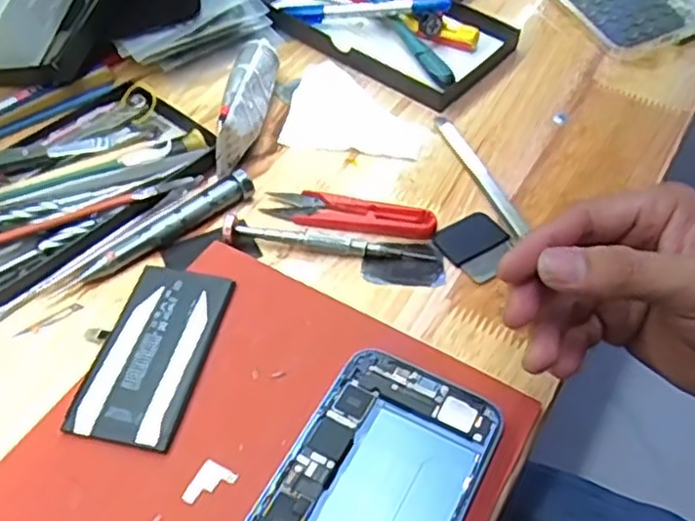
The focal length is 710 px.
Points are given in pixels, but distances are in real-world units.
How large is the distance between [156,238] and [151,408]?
111 millimetres

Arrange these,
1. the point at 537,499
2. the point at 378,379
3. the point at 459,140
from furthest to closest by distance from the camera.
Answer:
the point at 537,499, the point at 459,140, the point at 378,379

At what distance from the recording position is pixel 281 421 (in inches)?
12.78

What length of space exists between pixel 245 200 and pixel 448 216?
0.122 m

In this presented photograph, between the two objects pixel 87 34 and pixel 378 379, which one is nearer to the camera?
pixel 378 379

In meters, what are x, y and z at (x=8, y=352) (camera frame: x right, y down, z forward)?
(-0.173, 0.047, 0.360)

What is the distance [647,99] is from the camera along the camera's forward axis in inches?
19.49

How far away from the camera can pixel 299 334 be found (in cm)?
35.7

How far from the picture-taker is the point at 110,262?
0.387 m

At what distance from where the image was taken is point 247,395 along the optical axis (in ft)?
1.095

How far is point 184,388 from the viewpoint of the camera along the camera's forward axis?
0.333m

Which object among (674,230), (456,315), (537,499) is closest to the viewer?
(674,230)

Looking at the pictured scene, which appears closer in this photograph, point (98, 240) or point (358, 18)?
point (98, 240)

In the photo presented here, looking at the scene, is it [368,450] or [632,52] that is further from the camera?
[632,52]

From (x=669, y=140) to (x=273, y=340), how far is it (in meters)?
0.304

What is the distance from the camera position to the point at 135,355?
34.3cm

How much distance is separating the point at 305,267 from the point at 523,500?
0.857ft

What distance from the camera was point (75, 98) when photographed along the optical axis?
0.490 meters

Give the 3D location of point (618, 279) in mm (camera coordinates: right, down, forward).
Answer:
(107, 8, 279)

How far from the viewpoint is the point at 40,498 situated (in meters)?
0.302

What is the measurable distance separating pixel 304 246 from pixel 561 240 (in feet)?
0.498

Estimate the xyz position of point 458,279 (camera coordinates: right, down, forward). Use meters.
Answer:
(0.061, 0.010, 0.389)

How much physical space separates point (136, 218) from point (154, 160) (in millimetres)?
44
